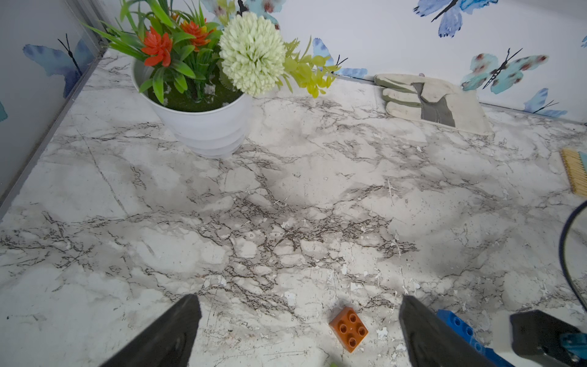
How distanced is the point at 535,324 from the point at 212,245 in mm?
317

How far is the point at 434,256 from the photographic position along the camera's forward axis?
0.313m

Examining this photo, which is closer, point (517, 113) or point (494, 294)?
point (494, 294)

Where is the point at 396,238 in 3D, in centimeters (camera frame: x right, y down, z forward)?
(15.3, 7.3, 31.5)

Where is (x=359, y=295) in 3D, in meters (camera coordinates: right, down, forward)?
(0.084, 0.136, 0.275)

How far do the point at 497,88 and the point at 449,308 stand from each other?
485 mm

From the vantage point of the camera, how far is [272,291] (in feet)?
0.857

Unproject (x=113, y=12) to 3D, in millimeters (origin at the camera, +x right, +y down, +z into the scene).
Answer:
(-337, -301, 379)

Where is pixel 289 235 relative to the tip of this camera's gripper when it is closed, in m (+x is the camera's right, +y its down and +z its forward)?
(-0.010, 0.013, 0.196)

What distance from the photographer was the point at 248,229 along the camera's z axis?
0.285 metres

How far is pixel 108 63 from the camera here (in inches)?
14.11

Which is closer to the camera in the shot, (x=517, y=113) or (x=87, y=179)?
(x=87, y=179)

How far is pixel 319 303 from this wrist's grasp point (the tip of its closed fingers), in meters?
0.194

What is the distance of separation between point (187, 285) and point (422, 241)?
1.101ft

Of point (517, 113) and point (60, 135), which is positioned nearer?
point (60, 135)

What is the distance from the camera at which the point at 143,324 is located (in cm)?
22.9

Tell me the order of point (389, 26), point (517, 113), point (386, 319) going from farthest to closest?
point (517, 113)
point (389, 26)
point (386, 319)

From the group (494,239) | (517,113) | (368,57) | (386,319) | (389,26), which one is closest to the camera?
(386,319)

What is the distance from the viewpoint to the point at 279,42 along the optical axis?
0.197 metres

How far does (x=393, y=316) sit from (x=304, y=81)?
0.991 feet

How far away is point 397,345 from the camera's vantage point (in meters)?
0.260

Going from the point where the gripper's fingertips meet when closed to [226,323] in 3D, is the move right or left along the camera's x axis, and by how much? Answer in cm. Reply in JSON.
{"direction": "left", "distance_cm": 8.2}

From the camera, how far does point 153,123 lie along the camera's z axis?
1.071 feet

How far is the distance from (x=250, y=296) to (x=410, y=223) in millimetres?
259

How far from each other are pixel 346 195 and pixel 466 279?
210mm

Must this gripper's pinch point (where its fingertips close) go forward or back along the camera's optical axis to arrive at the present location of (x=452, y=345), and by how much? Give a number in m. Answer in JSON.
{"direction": "back", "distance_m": 0.031}

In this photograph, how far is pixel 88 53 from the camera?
0.395 m
